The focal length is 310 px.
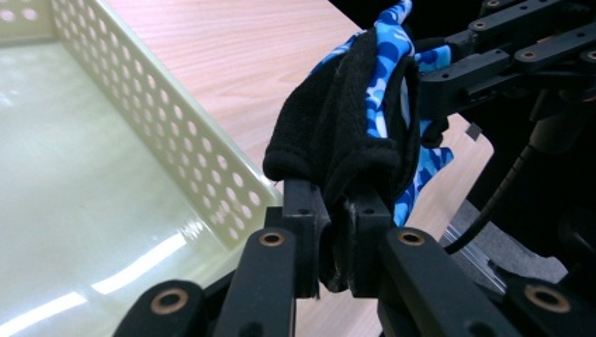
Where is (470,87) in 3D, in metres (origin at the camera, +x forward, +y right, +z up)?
(0.137, 0.078, 0.037)

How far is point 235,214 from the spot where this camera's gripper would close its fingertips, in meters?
0.10

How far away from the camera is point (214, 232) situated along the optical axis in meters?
0.23

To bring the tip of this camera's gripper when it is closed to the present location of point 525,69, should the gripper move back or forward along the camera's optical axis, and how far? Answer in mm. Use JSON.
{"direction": "forward", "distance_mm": 18}

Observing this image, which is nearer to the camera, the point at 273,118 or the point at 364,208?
the point at 364,208

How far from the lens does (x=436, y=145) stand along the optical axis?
0.15m

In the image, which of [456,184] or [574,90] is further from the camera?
[456,184]

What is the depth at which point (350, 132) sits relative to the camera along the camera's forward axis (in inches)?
3.38

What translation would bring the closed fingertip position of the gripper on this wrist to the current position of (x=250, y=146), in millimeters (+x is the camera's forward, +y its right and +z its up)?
(179, -55, 29)

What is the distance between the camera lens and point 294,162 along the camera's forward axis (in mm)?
95

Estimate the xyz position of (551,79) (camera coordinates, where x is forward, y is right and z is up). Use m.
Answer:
(0.130, 0.109, 0.038)

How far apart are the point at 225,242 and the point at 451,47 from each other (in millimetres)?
183

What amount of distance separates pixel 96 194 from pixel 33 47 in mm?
158

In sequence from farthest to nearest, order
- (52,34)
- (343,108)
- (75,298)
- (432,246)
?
(52,34), (75,298), (343,108), (432,246)

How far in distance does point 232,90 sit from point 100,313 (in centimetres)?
23.4

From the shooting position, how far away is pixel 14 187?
19.3cm

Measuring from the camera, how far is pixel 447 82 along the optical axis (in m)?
0.13

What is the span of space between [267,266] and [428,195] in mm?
328

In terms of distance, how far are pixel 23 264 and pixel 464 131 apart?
530 mm

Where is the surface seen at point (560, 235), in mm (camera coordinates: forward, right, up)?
(342, 297, -75)

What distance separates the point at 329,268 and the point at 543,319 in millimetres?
53

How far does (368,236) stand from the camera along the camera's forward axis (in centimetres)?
7.3

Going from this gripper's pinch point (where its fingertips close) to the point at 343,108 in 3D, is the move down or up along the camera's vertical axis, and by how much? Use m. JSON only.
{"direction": "up", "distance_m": 0.025}

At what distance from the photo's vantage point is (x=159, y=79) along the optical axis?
0.19 metres

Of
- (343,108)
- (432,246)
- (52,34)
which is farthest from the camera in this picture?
(52,34)

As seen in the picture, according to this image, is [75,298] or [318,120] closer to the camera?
[318,120]

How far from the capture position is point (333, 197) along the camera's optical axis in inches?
3.40
